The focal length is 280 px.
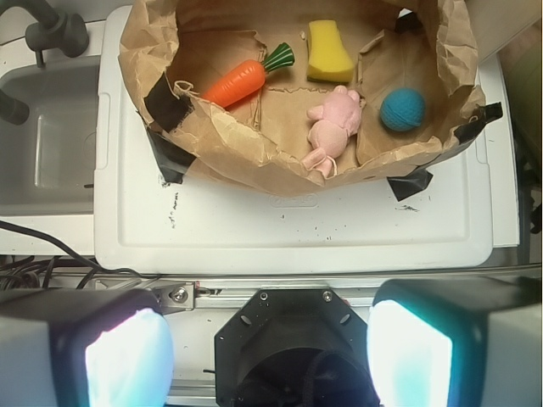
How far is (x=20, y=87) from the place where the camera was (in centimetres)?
33.0

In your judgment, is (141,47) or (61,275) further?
(61,275)

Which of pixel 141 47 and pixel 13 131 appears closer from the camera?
pixel 141 47

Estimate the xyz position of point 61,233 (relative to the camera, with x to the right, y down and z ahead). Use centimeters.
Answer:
(-21.8, 2.9, 29.9)

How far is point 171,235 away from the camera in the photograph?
11.29 inches

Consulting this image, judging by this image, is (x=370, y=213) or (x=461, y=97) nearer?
(x=461, y=97)

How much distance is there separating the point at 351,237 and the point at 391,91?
0.16 m

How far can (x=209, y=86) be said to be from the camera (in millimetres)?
290

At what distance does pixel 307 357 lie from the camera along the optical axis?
0.649ft

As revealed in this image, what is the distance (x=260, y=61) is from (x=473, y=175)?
25.6 centimetres

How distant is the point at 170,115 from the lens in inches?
6.77

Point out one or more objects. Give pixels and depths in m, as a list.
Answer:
- white table (297, 229): 0.284 m
- paper bag (254, 161): 0.165 m
- carrot (234, 82): 0.267 m

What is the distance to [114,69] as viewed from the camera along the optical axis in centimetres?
29.6

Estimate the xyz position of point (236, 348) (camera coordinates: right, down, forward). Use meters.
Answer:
(-0.021, 0.134, 0.263)

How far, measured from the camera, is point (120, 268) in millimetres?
286

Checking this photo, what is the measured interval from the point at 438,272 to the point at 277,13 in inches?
12.53

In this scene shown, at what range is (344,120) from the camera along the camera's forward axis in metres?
0.26

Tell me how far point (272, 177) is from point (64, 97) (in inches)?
13.04
